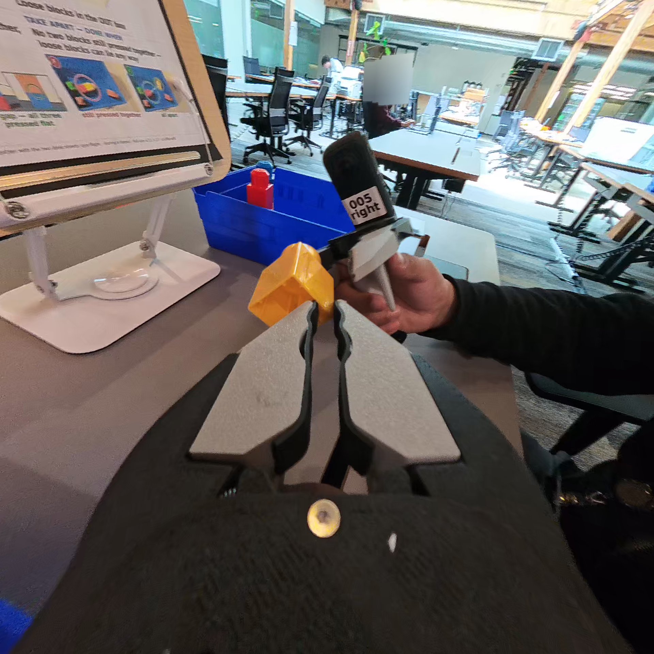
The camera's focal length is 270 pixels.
What's the depth to the grey table near (106, 389)? Give it in millimetres. No need to be exact. -> 268 millimetres.
The point at (573, 228) or the blue bin near (269, 233), which one's closer? -> The blue bin near (269, 233).
How far back from the lens is the white stand near (106, 297)? Give it in millimetres. No need to be exact. -> 350 millimetres.
What depth does the camera see the yellow block near (293, 283) at? Give it in millimetres. No need to be exact. -> 131 millimetres.
i need the depth for the point at (627, 125)
Give it in millimetres. No need to be exact. -> 3107 millimetres.
